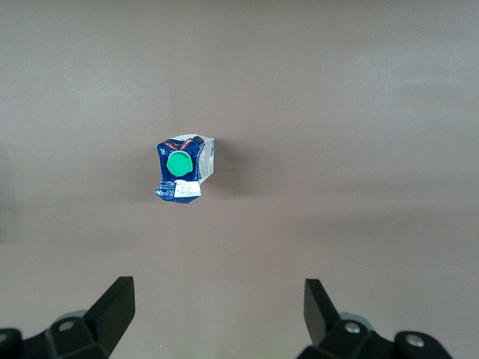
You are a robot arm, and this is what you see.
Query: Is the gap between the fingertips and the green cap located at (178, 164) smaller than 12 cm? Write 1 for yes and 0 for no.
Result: 0
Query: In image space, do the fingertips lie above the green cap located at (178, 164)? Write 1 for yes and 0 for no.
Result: 0
